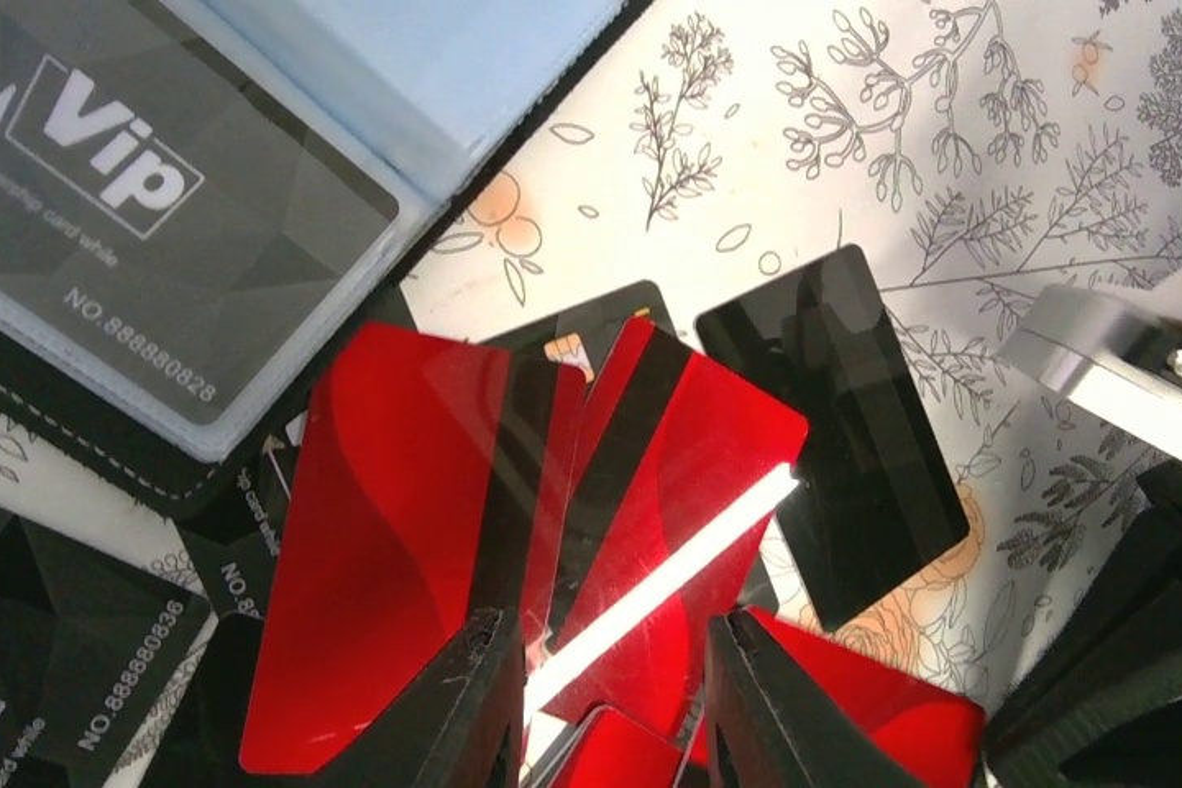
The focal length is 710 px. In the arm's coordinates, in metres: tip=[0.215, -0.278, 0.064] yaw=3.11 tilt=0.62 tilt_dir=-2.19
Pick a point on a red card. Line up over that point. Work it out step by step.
Red card: at (434, 468)
Going straight down, the gripper lands at: (518, 576)
Error right in the image ~ -0.018 m
Error up in the image ~ 0.022 m
Image right, in the arm's axes = (cos(yaw), sin(yaw)) = (cos(3.11), sin(3.11)) = (-1.000, 0.032)
Image up, in the arm's axes = (-sin(yaw), cos(yaw)) = (-0.032, -1.000)
Move = error right * image right + error up * image up = -0.018 * (-1.000, 0.032) + 0.022 * (-0.032, -1.000) = (0.017, -0.023) m
New position = tip + move = (0.215, -0.278) + (0.017, -0.023) = (0.232, -0.301) m
Length of the move = sqrt(0.017**2 + (-0.023)**2) = 0.029 m
Lined up before moving (within 0.02 m)? 0.029 >= 0.02, so no
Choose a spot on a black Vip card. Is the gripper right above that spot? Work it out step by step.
Black Vip card: at (71, 627)
Going straight down, the gripper lands at: (518, 576)
Error right in the image ~ -0.079 m
Error up in the image ~ -0.003 m
Image right, in the arm's axes = (cos(yaw), sin(yaw)) = (cos(3.11), sin(3.11)) = (-1.000, 0.032)
Image up, in the arm's axes = (-sin(yaw), cos(yaw)) = (-0.032, -1.000)
Move = error right * image right + error up * image up = -0.079 * (-1.000, 0.032) + (-0.003) * (-0.032, -1.000) = (0.079, 0.000) m
New position = tip + move = (0.215, -0.278) + (0.079, 0.000) = (0.294, -0.278) m
Length of the move = sqrt(0.079**2 + 0.000**2) = 0.079 m
Lined up (within 0.02 m)? 0.079 >= 0.02, so no
